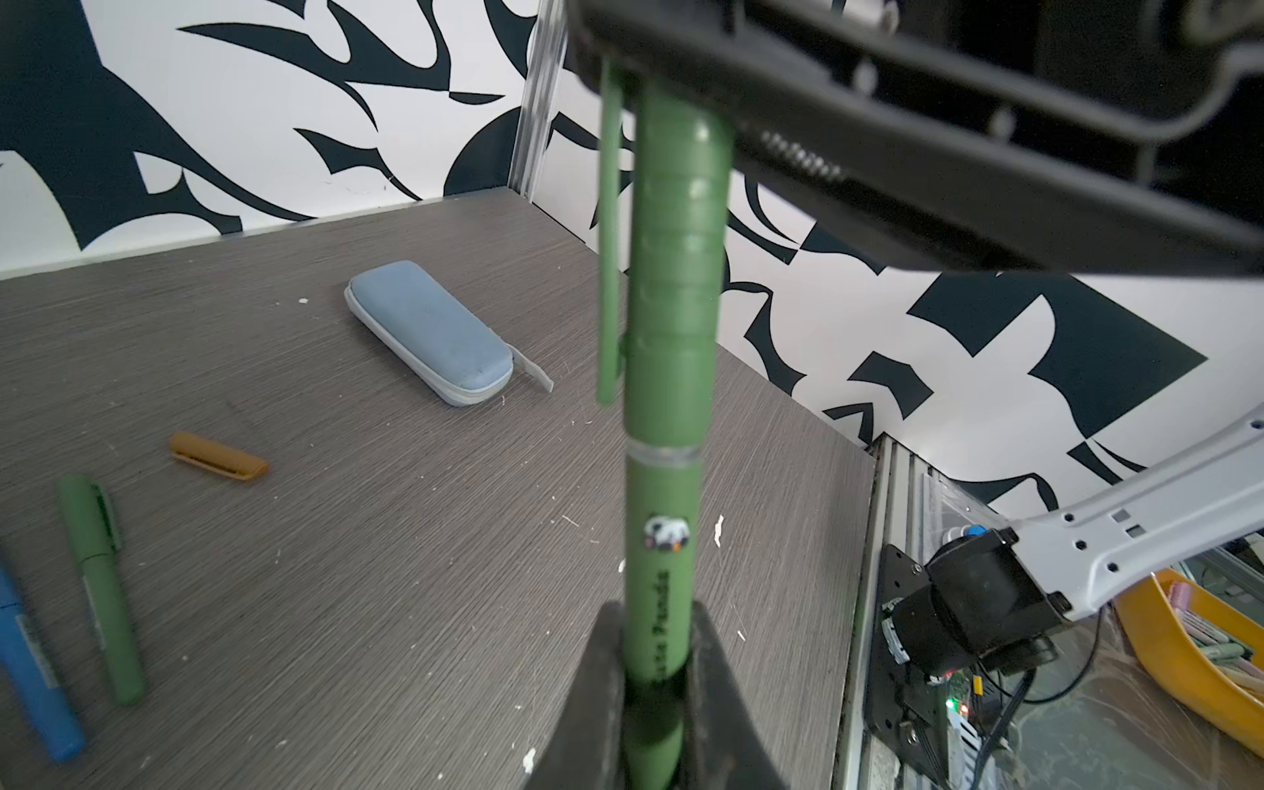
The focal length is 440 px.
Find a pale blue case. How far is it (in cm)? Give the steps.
Position in the image: (436, 336)
Edges: (361, 273), (499, 390)
Size in the image = sqrt((499 - 361)**2 + (390 - 273)**2) = 181 px
Real size ~ 17.7 cm
Depth = focal length * real size / size in the image = 440 * 17.7 / 181 = 43.0 cm
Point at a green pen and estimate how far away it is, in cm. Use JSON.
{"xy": [125, 673], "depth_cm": 22.5}
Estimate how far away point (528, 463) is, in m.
0.405
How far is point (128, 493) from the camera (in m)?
0.278
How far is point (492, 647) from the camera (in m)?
0.299
